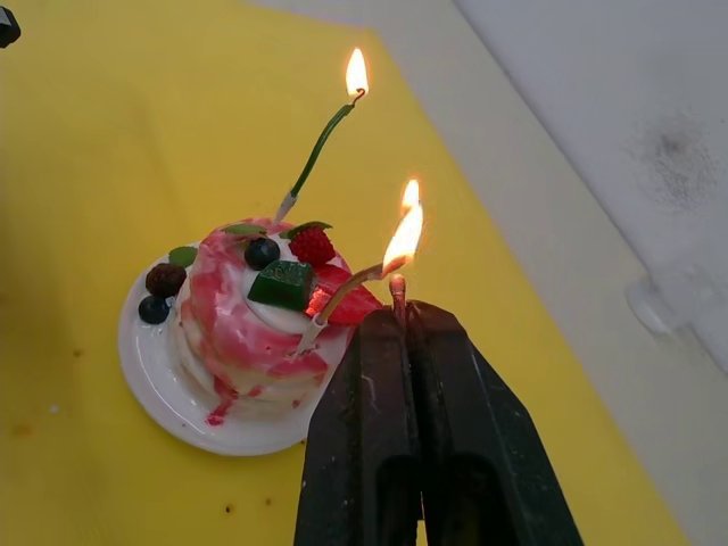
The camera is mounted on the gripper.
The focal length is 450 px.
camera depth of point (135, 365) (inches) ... 8.0
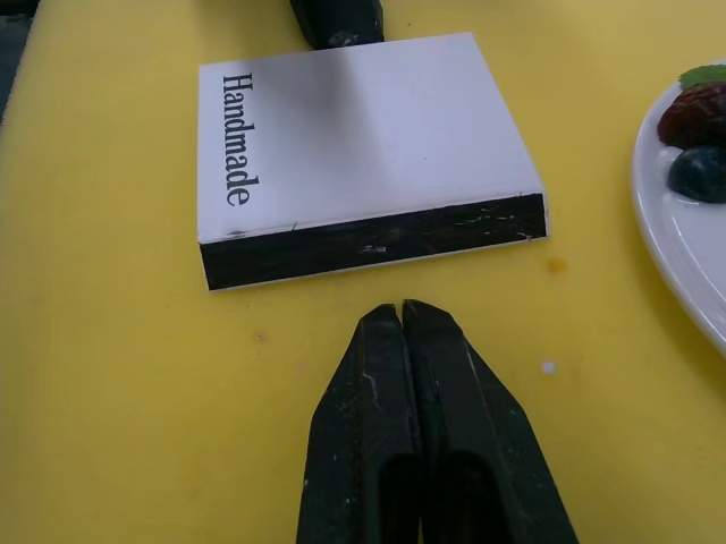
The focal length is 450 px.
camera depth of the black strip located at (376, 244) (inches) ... 4.2
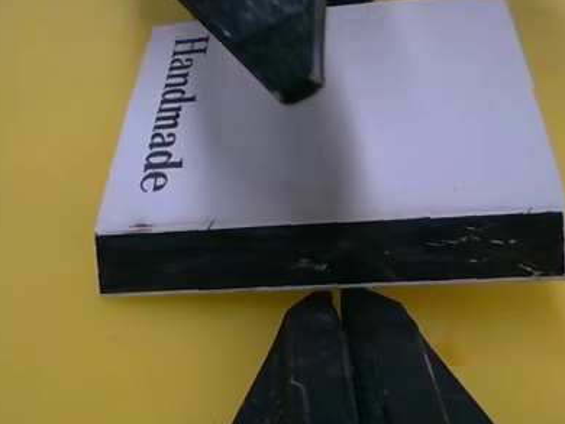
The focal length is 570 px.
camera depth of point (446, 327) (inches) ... 3.9
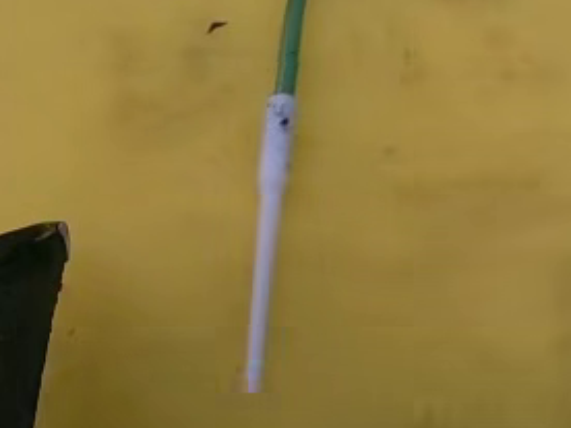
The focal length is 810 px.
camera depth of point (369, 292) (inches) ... 4.5
